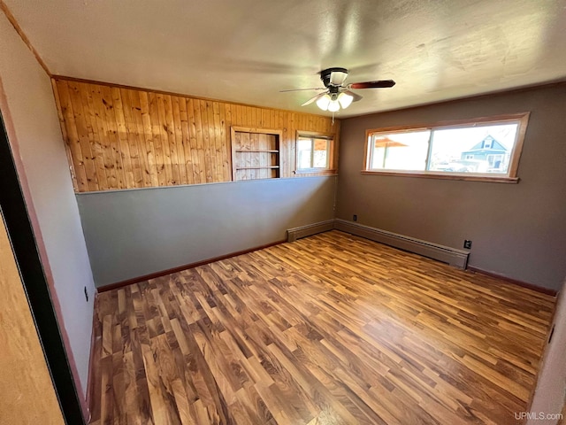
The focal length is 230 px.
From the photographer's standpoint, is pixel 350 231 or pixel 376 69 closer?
pixel 376 69

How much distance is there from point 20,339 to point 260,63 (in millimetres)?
2163

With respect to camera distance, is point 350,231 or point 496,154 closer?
point 496,154

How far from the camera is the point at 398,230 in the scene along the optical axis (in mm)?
4035

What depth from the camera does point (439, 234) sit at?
11.5ft

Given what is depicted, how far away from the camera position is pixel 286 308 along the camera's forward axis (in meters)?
2.42

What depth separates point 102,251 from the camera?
2.66 metres

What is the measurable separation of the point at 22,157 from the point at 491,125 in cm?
446

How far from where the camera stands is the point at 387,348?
1.92 m

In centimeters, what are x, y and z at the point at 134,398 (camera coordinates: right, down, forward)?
(-100, 125, 151)

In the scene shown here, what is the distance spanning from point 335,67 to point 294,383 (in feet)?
8.47

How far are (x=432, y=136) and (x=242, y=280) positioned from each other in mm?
3545

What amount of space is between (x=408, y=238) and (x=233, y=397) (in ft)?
11.6

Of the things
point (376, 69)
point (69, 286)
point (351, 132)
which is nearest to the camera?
point (69, 286)

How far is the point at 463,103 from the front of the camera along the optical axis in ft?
10.0

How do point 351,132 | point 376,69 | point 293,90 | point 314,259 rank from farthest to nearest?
point 351,132
point 314,259
point 293,90
point 376,69

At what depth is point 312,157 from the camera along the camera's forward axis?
180 inches

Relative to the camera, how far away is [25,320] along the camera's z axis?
0.70 metres

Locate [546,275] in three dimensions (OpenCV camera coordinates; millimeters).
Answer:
(3112, 748, 2662)

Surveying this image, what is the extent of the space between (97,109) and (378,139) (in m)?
4.23

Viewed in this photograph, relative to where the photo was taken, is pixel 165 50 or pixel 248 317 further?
pixel 248 317

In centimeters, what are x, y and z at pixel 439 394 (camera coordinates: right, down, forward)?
(107, 124, 154)

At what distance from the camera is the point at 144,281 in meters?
2.96
